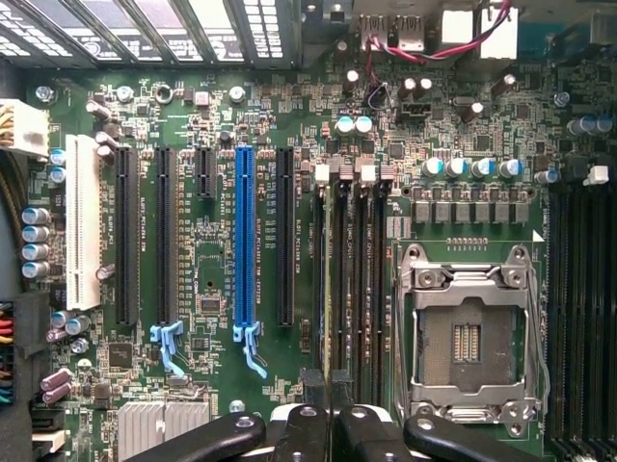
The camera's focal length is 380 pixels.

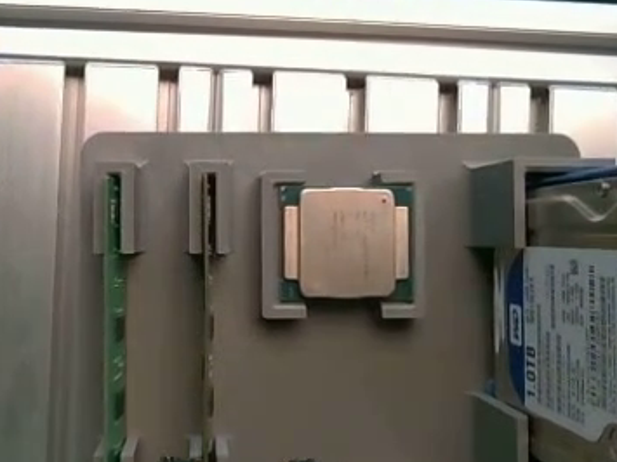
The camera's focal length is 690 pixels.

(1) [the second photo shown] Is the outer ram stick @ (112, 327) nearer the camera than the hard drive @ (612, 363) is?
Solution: No.
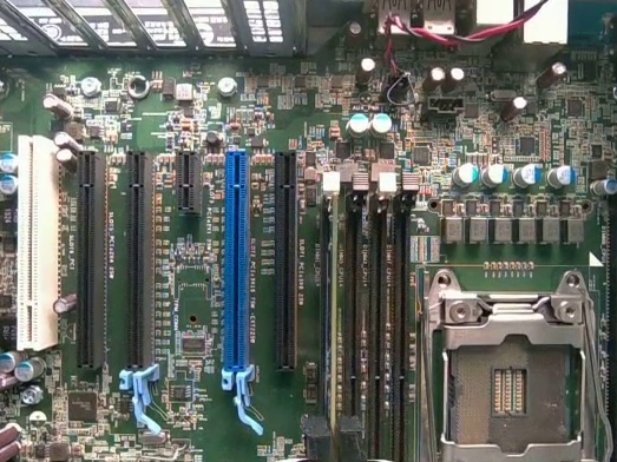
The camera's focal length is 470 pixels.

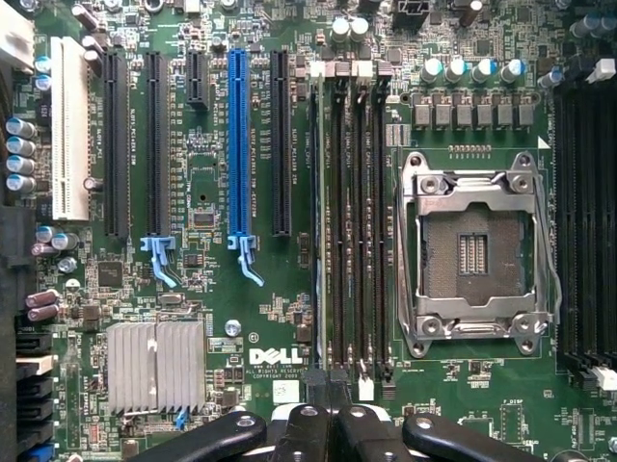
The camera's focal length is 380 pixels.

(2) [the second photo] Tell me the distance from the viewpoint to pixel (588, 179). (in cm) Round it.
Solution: Close to 24 centimeters.
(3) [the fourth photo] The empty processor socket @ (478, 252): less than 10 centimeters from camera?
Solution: No.
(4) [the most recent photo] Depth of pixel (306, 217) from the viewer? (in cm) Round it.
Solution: Roughly 19 centimeters.
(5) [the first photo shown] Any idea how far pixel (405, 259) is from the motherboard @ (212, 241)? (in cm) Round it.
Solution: Straight line: 10 centimeters.
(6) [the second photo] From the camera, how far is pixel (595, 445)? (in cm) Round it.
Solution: Its depth is about 22 centimeters.
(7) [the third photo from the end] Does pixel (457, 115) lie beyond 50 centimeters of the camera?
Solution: No.
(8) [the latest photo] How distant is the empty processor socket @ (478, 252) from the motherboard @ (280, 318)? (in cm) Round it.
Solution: Approximately 11 centimeters.
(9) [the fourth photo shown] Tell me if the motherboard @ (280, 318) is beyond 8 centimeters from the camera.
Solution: Yes.
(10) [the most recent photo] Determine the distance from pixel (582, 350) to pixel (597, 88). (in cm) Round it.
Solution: That's roughly 13 centimeters.
